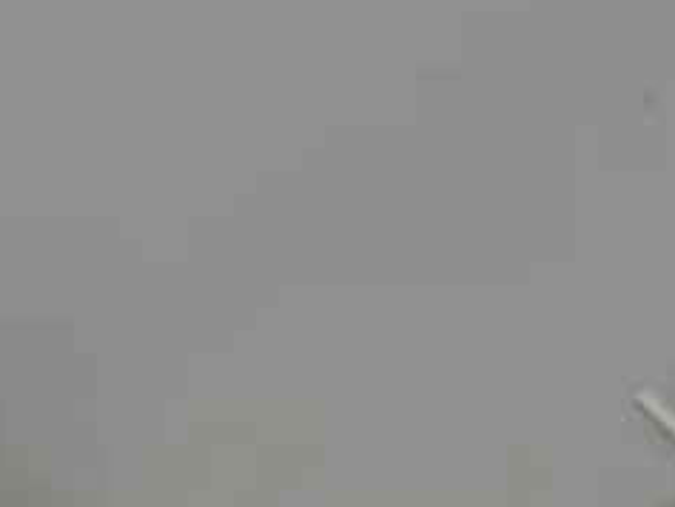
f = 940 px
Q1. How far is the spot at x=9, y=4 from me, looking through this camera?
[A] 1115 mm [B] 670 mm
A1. B

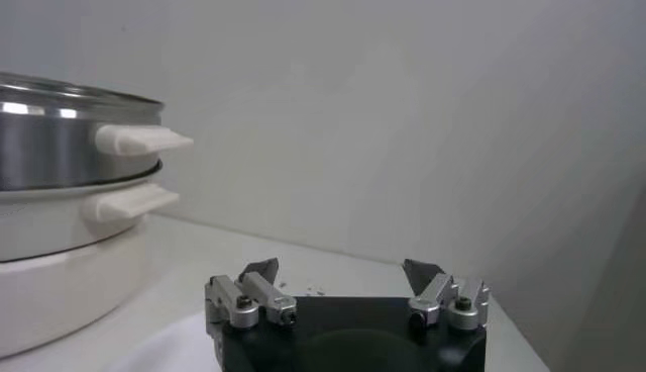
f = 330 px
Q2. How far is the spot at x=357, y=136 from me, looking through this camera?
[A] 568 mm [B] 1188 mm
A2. A

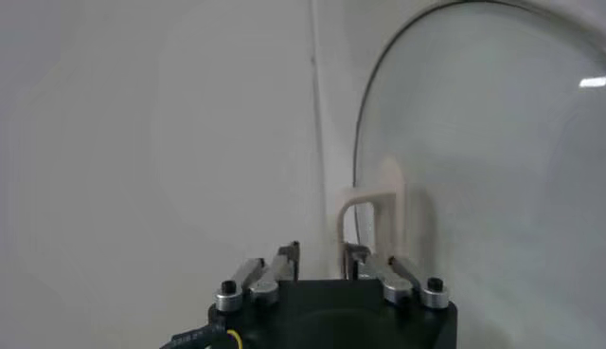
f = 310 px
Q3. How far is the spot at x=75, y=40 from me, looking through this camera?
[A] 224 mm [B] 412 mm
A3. B

